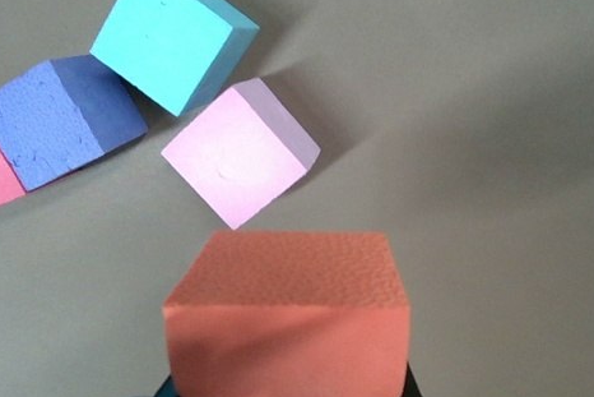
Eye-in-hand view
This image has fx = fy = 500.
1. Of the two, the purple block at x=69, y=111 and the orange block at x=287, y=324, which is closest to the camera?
the orange block
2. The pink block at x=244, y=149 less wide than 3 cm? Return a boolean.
false
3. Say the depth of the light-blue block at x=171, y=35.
26.0 cm
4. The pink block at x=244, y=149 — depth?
27.8 cm
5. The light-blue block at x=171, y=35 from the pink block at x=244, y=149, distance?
7.1 cm
